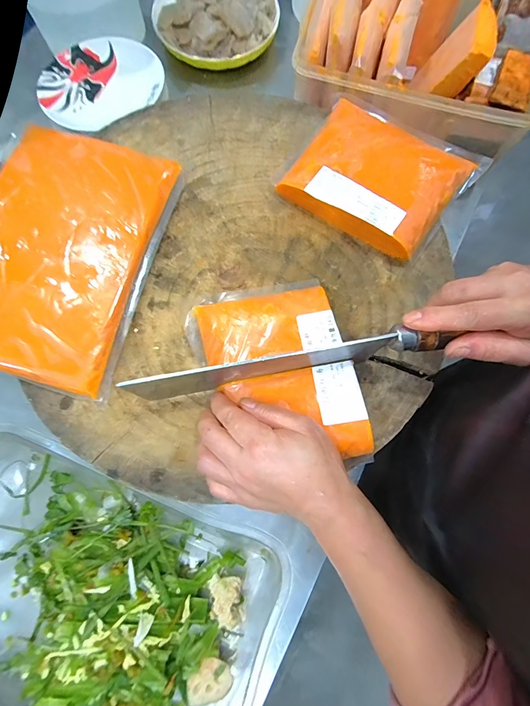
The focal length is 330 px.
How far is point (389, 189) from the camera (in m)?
0.346
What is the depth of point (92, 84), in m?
0.468
